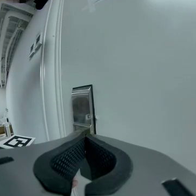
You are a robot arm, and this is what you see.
1. Looking at this picture, how long is the lock plate @ (83,108)? A rough figure will do.
11 cm
